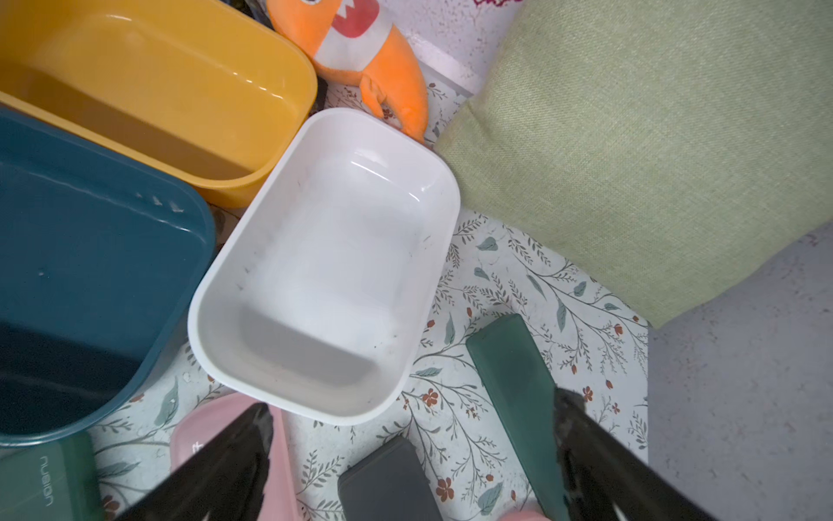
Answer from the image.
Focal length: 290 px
> Suppose the image were accidentally flipped top-to-bottom. On which side of centre would the pink case near (201,426) then be, left or right?
left
> Is it false that the pink case near (201,426) sits right of the photo's centre?
yes
